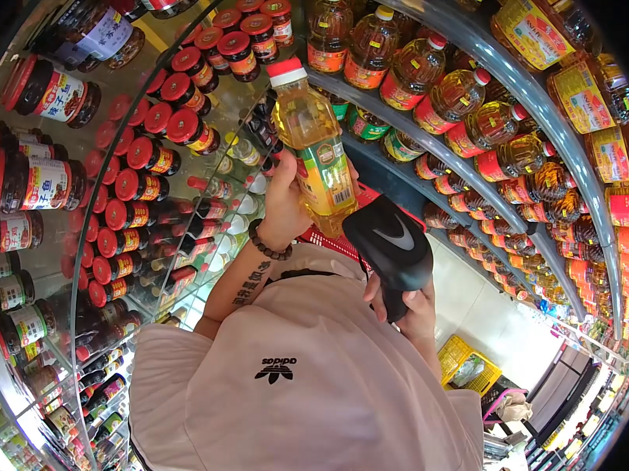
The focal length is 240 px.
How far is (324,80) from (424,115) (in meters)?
0.299

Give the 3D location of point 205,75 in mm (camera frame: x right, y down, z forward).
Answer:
(-233, -363, 413)

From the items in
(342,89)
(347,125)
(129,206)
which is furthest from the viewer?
(347,125)

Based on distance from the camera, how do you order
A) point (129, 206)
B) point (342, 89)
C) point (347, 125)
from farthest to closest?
point (347, 125) > point (342, 89) > point (129, 206)

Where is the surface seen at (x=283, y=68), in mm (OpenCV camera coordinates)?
(-25, -151, 178)

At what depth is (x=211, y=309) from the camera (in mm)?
384

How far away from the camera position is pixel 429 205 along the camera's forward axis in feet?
4.205

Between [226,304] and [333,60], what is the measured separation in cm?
61.4

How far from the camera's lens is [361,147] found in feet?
3.227

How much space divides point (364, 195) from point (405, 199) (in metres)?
0.597

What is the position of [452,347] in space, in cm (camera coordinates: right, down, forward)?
(119.6, 92.8, 164.4)

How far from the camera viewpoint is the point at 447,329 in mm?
1760

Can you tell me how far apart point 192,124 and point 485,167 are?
2.387 ft

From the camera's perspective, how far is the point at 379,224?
22.2 cm

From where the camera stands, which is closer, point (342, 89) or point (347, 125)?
point (342, 89)

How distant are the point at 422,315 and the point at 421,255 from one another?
8.7 centimetres

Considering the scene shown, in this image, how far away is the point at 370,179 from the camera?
1.495 metres

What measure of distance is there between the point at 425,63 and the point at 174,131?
50.2 cm

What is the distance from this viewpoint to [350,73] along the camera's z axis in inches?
20.33

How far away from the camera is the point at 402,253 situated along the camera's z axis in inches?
8.52

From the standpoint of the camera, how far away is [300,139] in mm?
203

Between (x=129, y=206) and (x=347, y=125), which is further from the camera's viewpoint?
(x=347, y=125)
